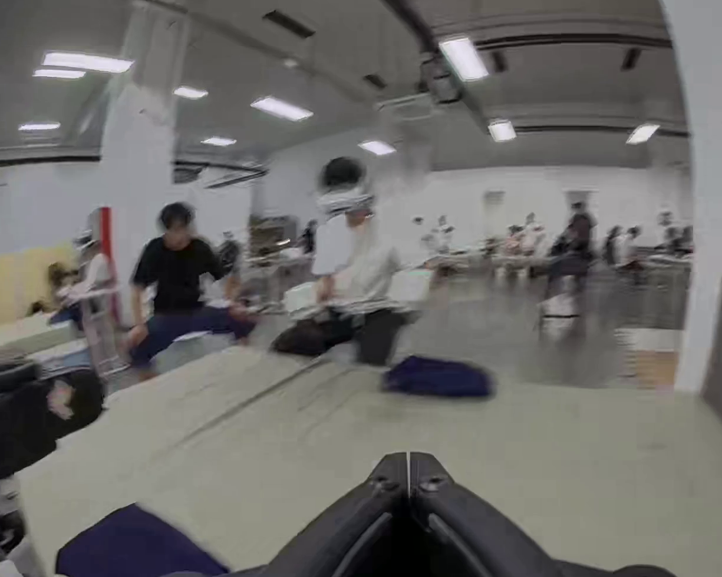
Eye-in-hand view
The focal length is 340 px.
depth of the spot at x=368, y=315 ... 1505 mm
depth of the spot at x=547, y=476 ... 520 mm
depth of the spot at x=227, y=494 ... 560 mm
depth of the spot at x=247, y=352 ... 1495 mm
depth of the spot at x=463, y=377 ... 959 mm
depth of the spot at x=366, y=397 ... 970 mm
